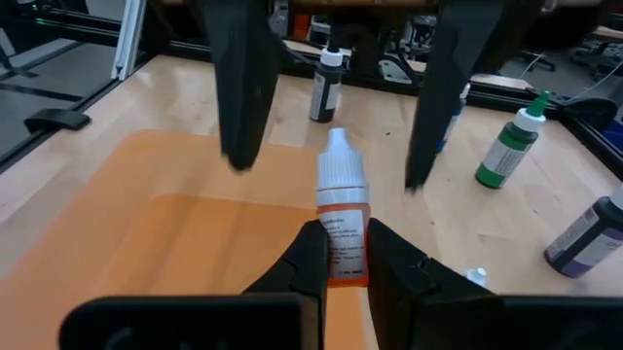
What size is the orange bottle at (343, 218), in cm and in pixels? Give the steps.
Actual size: about 5.0 cm
Edges: (343, 128), (343, 286)
Size in the image = 286 - 128 = 158 px
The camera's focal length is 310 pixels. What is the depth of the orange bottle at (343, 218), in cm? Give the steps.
Distance from the camera = focal length * actual size / size in the image = 310 * 5.0 / 158 = 9.8 cm
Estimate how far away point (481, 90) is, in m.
0.573
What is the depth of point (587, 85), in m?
3.027
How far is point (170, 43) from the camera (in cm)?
52.7
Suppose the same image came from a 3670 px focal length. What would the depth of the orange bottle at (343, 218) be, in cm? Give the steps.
Distance from the camera = focal length * actual size / size in the image = 3670 * 5.0 / 158 = 116.1 cm
